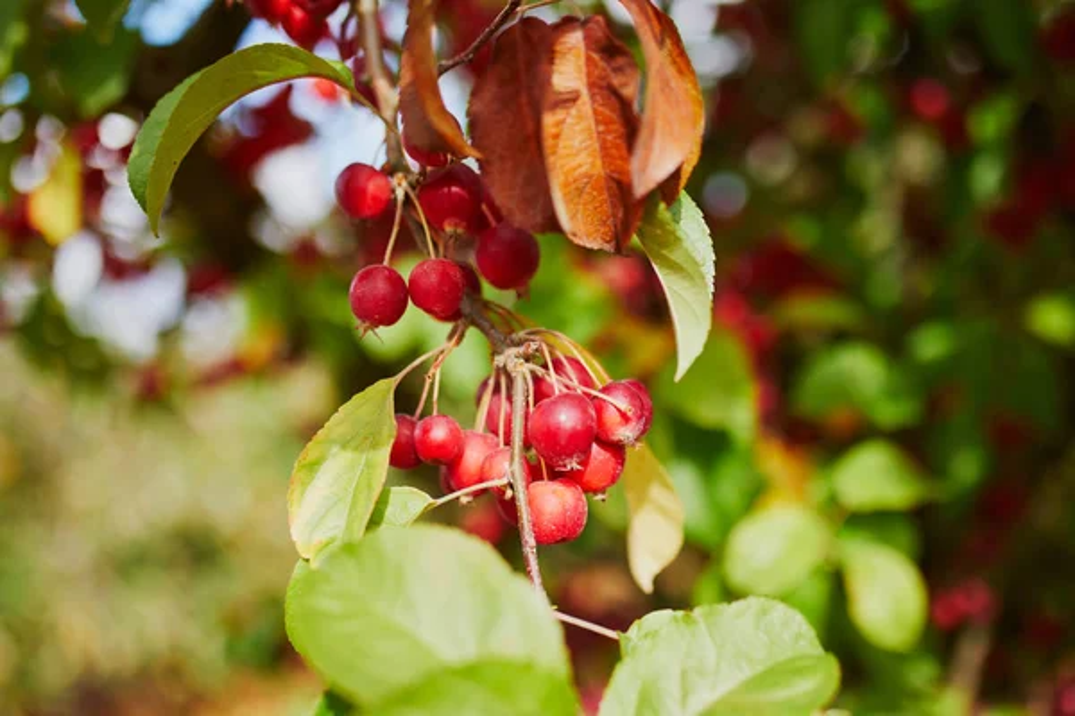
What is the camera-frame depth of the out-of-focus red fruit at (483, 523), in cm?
97.9
